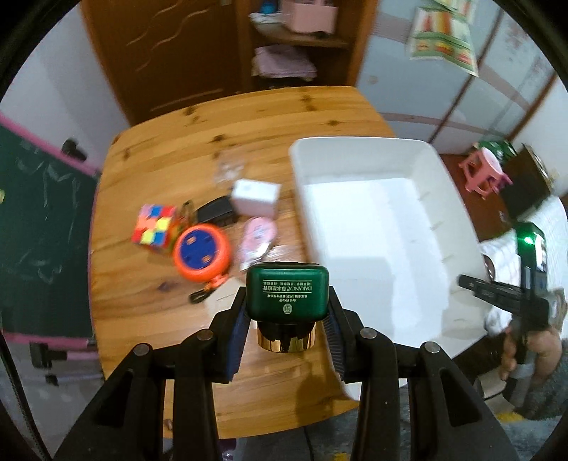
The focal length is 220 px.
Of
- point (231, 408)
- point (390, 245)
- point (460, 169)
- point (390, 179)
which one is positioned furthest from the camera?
point (460, 169)

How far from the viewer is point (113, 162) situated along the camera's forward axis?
36.7cm

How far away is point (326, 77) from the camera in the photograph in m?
0.818

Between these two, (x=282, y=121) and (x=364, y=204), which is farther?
(x=282, y=121)

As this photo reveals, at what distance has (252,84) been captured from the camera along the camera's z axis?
3.954ft

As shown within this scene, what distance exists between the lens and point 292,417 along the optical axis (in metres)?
0.223

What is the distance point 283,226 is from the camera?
324 mm

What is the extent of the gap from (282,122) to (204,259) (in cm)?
31.7

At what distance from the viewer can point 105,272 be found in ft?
0.925

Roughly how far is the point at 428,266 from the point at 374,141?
0.723ft

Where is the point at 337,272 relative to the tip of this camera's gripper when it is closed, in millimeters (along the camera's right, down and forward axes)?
(74, 15, 168)

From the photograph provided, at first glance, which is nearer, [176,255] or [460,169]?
[176,255]

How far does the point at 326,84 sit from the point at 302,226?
895mm

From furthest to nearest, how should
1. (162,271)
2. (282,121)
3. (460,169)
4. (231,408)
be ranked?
(460,169) → (282,121) → (162,271) → (231,408)

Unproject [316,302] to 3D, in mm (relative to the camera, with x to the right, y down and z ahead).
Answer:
(14, 29, 92)

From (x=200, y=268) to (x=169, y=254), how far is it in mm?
73

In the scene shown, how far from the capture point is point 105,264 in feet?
0.941

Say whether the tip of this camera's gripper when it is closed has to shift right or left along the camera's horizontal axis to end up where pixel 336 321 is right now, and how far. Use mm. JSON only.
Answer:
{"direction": "right", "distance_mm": 23}

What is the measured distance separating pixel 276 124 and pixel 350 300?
14.11 inches

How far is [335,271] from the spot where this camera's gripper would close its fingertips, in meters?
0.183

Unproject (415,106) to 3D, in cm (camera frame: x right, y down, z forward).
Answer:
(70.9, -70.8, 87.1)

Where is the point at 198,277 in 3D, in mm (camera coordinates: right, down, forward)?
(-110, 51, 262)

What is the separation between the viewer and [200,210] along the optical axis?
30.3 centimetres

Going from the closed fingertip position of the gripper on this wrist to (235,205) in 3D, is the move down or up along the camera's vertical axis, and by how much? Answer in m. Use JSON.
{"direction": "up", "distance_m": 0.080}

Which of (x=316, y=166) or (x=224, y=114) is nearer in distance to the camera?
(x=316, y=166)

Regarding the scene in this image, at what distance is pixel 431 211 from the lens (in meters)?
0.312
